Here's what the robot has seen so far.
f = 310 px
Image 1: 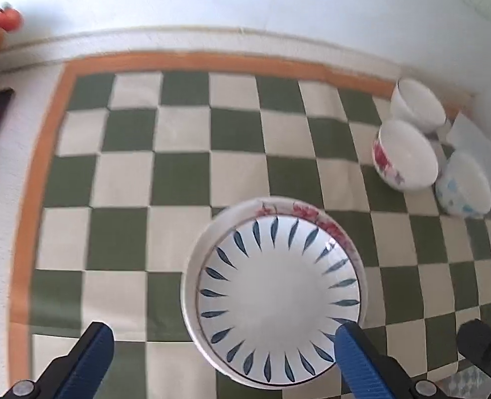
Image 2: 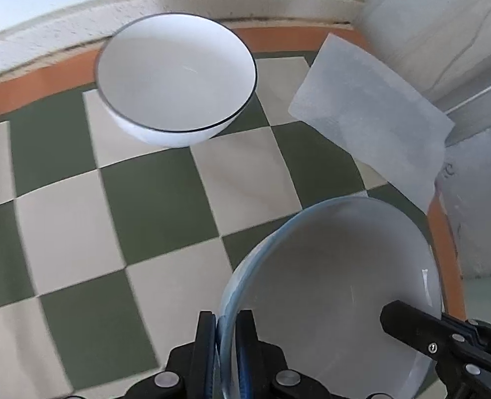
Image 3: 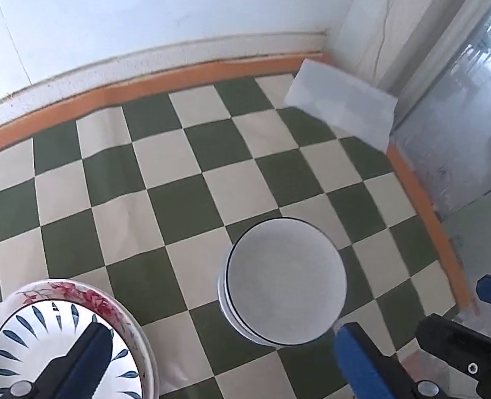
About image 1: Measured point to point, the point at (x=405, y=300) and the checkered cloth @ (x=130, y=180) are 39 cm apart.
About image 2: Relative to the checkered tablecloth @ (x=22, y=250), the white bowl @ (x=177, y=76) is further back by 4 cm.
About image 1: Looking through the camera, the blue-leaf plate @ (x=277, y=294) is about 31 cm away.
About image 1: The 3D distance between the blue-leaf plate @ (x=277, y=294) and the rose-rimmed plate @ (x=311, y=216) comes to 9 cm.
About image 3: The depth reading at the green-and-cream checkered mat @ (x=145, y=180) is 37 cm.
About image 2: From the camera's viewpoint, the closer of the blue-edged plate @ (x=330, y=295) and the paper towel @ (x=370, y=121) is the blue-edged plate.
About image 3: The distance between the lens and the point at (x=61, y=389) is 6 cm.
